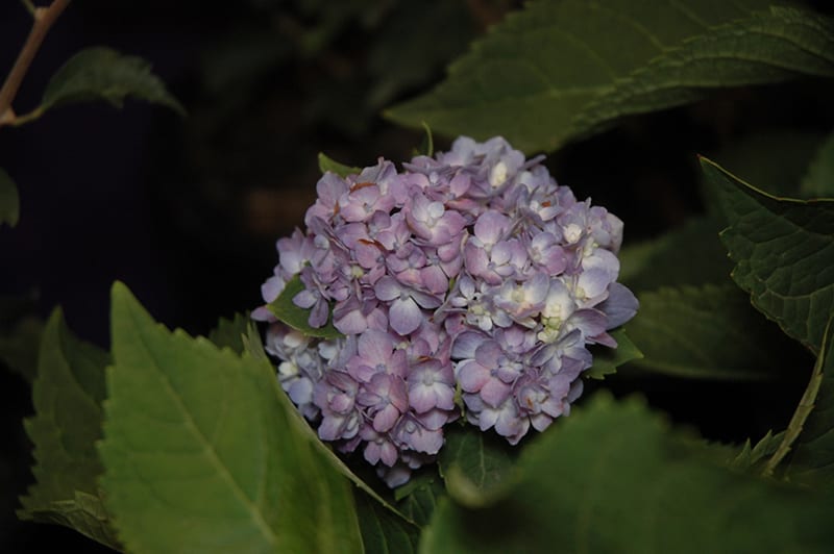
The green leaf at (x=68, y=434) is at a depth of 61cm.
